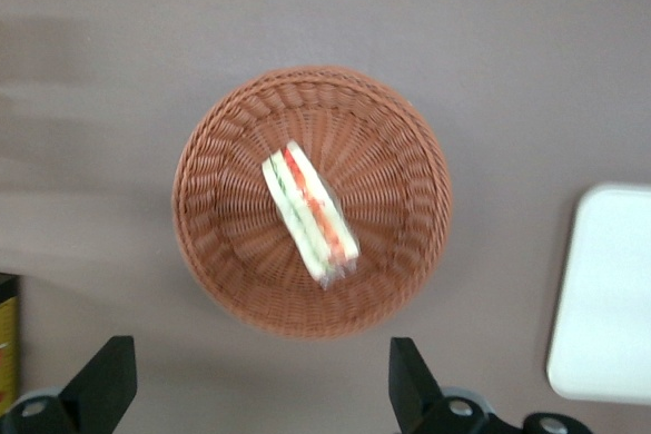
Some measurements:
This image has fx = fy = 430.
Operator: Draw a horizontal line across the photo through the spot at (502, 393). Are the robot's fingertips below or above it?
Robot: above
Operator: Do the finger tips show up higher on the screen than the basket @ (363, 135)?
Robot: no
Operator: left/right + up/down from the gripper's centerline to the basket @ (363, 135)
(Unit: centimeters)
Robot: right by 8.7 cm; up by 7.6 cm
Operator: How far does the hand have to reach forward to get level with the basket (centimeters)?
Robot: 33.3 cm
